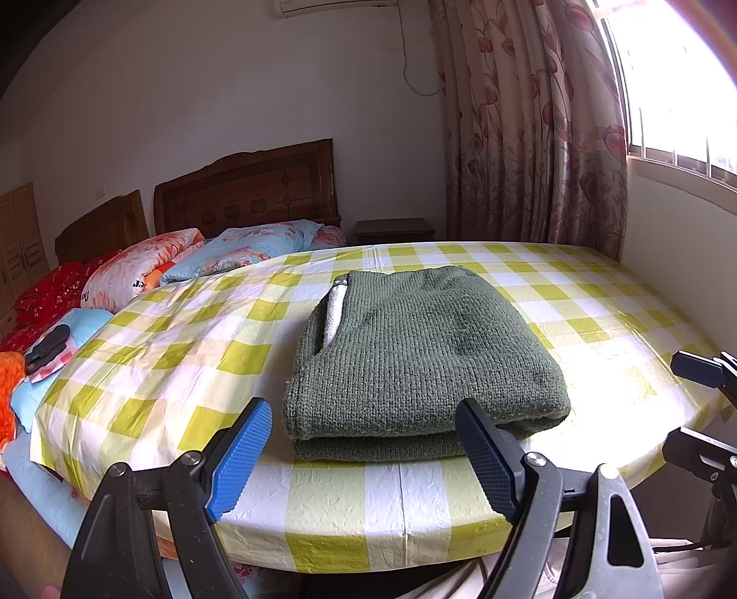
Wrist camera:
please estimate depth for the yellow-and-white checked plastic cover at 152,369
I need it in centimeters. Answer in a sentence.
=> It's roughly 29 cm from the lens.
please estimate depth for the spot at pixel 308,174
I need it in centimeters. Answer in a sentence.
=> Its depth is about 162 cm.
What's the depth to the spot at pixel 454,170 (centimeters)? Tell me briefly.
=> 142 cm, roughly.
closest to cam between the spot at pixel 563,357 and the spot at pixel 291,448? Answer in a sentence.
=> The spot at pixel 291,448 is nearer.
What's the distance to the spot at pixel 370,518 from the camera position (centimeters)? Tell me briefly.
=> About 16 cm from the camera.
